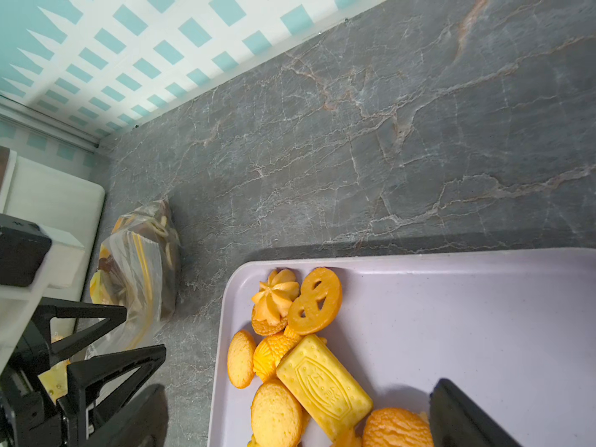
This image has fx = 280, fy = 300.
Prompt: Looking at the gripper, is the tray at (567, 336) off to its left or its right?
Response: Right.

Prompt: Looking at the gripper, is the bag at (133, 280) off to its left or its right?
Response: Left.

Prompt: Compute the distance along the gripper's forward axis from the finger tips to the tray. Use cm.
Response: ~3.9 centimetres.

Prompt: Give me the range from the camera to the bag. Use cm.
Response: ~26.7 centimetres.

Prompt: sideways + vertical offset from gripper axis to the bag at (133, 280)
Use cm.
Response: Left: 15.3 centimetres; down: 5.9 centimetres.

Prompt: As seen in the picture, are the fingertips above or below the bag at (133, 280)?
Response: Below.

